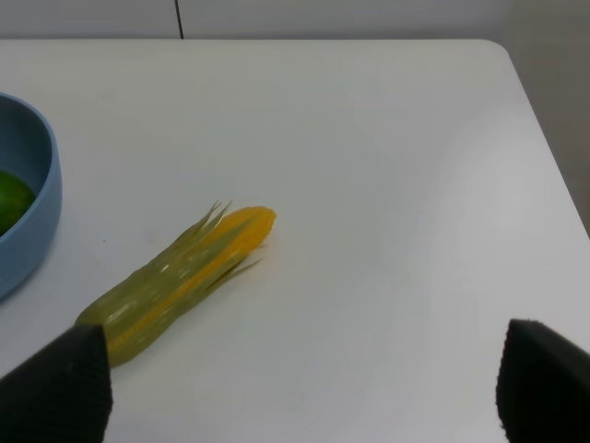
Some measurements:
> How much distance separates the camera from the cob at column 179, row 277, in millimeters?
415 mm
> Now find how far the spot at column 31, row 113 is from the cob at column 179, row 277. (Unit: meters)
0.176 m
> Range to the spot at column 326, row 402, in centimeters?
39.7 cm
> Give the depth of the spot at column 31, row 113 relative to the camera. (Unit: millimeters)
443 mm
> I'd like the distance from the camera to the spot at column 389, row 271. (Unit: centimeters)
47.2 cm
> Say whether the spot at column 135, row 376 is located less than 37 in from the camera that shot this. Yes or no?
yes
